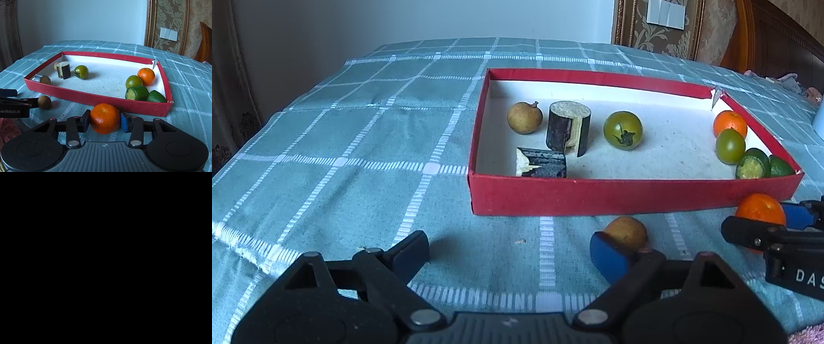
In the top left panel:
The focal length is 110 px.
Along the viewing direction, how far away is the red tray @ [83, 96]? Answer in cm. Return JSON.

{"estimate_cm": 17.3}

How much larger is the depth of the loose brown longan @ [44, 102] than that of the orange @ [105, 118]? Answer in cm. Return JSON.

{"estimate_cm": 5.1}

the depth at the spot at pixel [191, 114]? Answer in cm. Return JSON.

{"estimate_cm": 16.4}

Compute the norm of the vector from the orange @ [105, 118] to the red tray @ [83, 96]. Answer in cm. Return JSON.

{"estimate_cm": 7.1}

What's the as-the-crow-flies distance from the spot at pixel [31, 48] to the spot at pixel [193, 113]? Answer in cm. Return JSON.

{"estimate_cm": 125.8}

Find the depth of the spot at pixel [74, 64]. Answer in cm. Return JSON.

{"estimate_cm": 32.1}

